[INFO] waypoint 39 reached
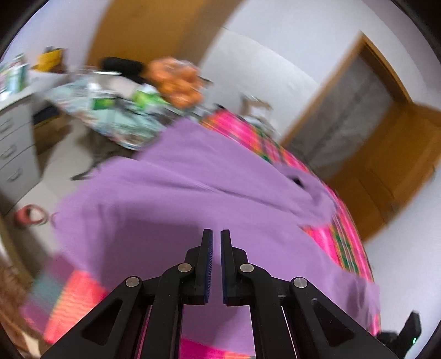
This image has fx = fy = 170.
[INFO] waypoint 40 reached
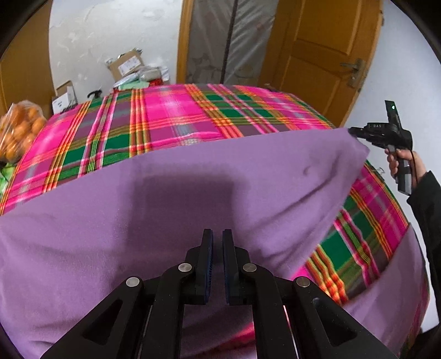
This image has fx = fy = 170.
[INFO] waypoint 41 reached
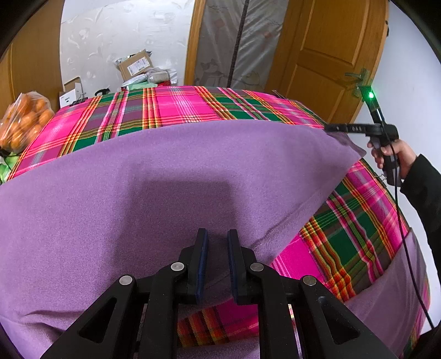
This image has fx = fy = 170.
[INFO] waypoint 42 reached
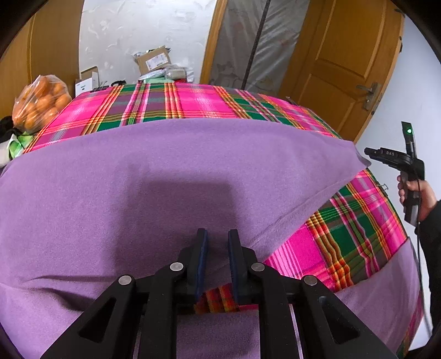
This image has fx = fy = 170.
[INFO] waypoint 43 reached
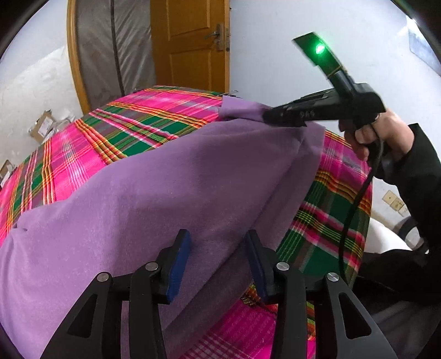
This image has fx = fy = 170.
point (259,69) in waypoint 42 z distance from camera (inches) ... 50.8
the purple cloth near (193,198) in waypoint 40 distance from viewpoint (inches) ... 6.0
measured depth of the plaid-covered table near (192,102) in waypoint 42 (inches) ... 12.1
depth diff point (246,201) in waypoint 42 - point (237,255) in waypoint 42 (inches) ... 2.7
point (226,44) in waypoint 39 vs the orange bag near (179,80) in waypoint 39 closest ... orange bag near (179,80) in waypoint 39
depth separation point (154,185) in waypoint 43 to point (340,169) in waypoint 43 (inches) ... 1.8
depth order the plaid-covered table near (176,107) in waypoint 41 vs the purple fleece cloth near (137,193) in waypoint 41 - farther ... plaid-covered table
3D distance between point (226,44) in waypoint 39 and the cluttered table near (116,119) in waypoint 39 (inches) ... 47.1
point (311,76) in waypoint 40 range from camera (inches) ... 32.1
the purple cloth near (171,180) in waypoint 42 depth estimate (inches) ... 6.1
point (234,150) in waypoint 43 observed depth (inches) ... 7.0
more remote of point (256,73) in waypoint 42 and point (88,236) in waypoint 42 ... point (256,73) in waypoint 42
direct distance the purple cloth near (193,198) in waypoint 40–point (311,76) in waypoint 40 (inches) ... 46.5
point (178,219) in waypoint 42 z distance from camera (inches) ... 5.2
